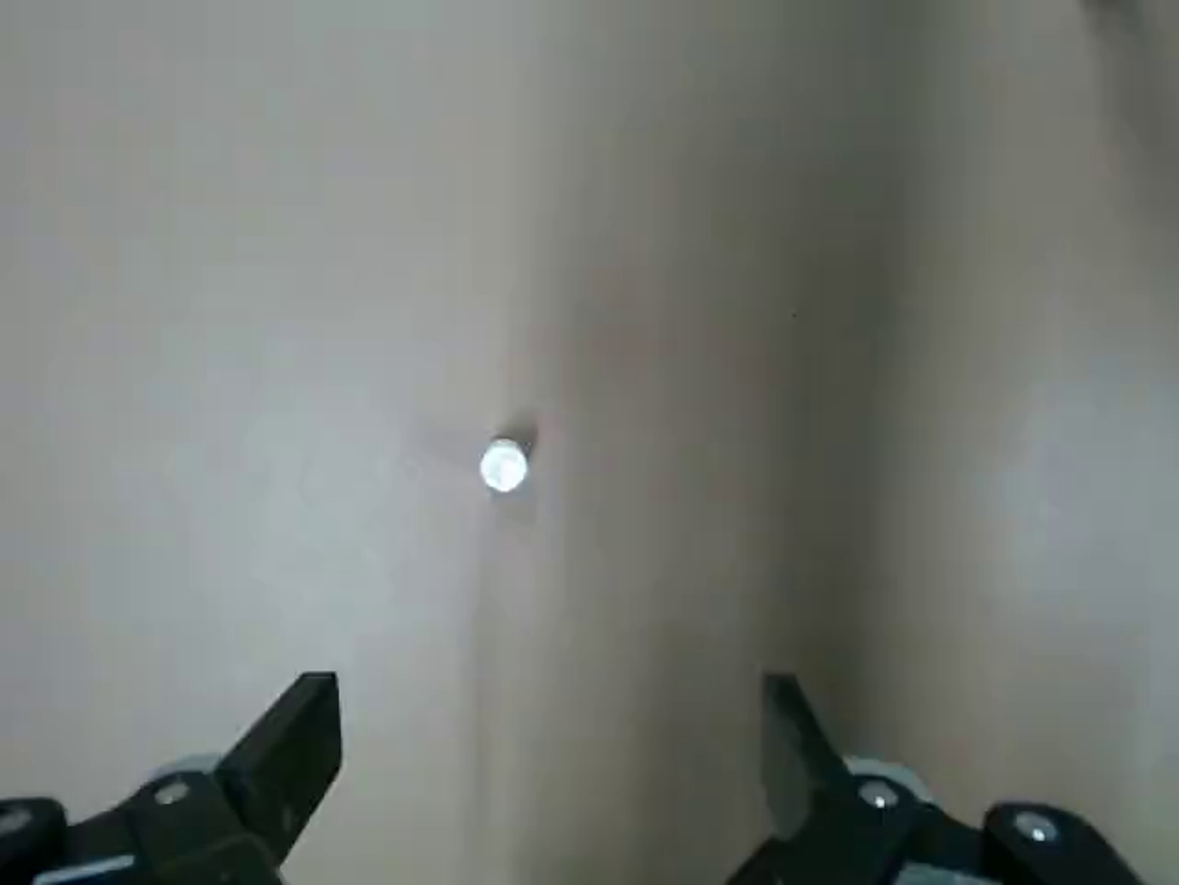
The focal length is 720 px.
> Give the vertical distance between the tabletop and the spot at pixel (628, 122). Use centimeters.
~0.0 centimetres
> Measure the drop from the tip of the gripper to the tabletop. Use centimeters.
~41.8 centimetres
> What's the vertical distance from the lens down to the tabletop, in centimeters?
~56.2 centimetres
